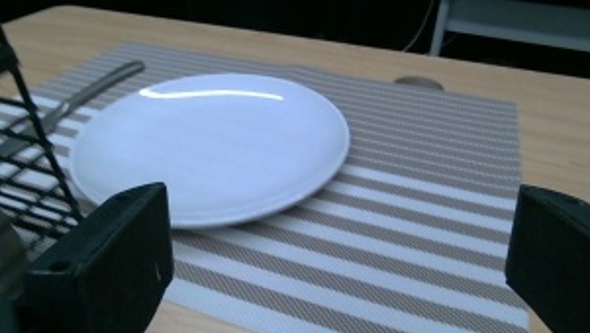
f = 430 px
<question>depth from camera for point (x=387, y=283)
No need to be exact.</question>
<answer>23 centimetres</answer>
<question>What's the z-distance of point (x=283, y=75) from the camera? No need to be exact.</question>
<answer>44 centimetres</answer>
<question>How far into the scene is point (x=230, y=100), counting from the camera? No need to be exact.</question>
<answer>39 centimetres</answer>
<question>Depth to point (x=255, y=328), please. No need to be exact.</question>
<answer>21 centimetres</answer>
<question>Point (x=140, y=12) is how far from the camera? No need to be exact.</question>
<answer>155 centimetres</answer>
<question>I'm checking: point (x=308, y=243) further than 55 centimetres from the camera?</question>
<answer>no</answer>
